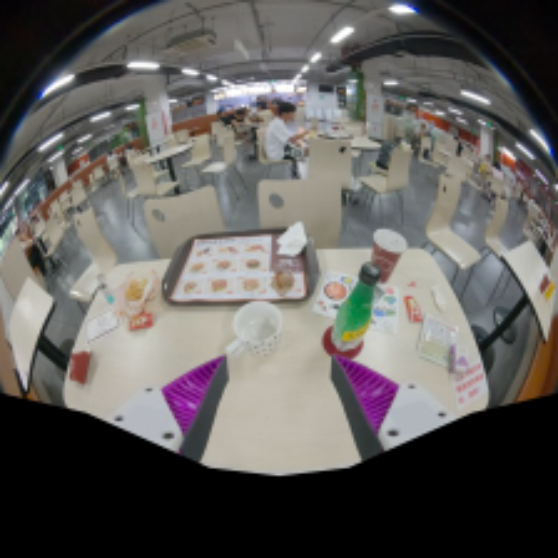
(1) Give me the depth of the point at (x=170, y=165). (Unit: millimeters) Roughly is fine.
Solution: 2383 millimeters.
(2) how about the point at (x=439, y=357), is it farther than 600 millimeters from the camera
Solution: No.
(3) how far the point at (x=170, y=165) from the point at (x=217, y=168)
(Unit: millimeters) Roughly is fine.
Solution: 764 millimeters.
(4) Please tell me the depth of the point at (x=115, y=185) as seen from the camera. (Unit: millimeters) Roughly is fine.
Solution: 4359 millimeters.
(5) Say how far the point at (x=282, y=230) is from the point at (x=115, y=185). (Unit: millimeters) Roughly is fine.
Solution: 6418 millimeters.
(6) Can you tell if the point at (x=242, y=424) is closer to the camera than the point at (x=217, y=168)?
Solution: Yes.
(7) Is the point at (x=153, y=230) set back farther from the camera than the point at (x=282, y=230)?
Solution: Yes.
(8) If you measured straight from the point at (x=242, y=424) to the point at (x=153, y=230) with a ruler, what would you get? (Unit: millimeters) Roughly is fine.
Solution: 846 millimeters.
